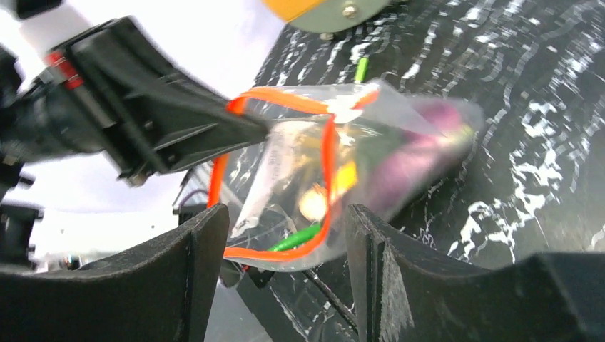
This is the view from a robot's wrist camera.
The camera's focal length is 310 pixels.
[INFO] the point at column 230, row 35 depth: 69.4 centimetres
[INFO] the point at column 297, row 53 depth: 66.6 centimetres
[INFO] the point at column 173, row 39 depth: 63.3 centimetres
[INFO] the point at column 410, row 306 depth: 6.2 centimetres
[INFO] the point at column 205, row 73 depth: 70.2 centimetres
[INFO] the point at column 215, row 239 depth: 12.1 centimetres
